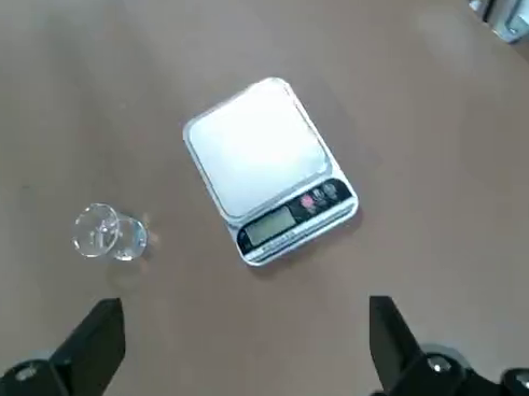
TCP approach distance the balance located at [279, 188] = 13in
